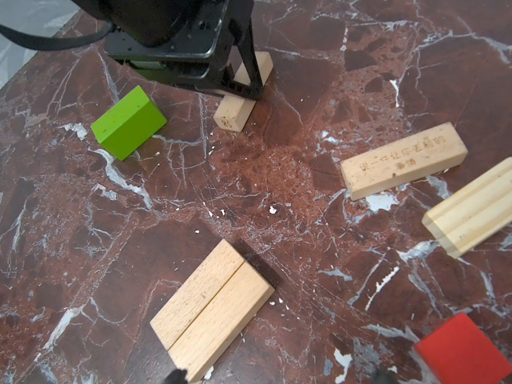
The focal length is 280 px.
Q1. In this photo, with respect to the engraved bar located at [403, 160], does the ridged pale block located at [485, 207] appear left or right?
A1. right

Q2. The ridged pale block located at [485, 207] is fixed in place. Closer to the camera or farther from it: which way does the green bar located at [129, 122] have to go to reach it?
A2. closer

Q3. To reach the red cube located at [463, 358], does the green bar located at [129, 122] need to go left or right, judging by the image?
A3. right

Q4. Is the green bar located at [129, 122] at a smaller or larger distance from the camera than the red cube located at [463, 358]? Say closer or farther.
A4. farther

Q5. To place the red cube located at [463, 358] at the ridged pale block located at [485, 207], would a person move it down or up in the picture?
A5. up

